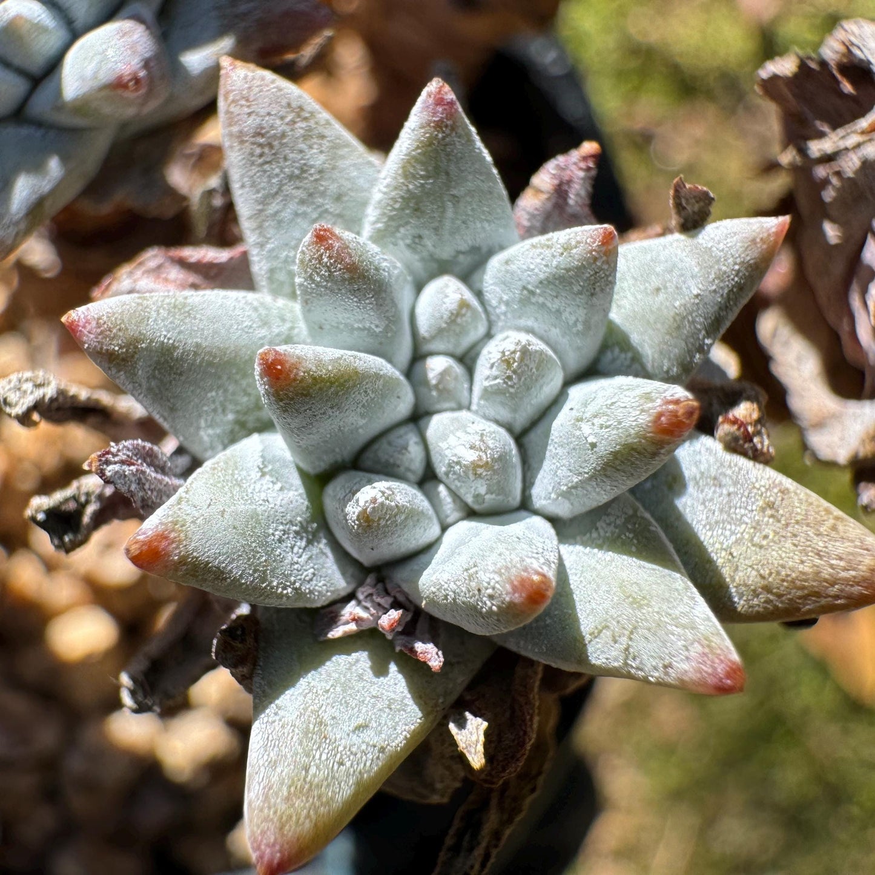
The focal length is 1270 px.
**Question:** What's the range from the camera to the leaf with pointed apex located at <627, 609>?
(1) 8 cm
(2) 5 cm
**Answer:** (1)

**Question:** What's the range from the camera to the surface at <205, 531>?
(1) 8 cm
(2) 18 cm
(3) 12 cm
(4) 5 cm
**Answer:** (1)

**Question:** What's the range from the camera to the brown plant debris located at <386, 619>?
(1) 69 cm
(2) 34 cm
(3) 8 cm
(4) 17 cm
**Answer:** (3)

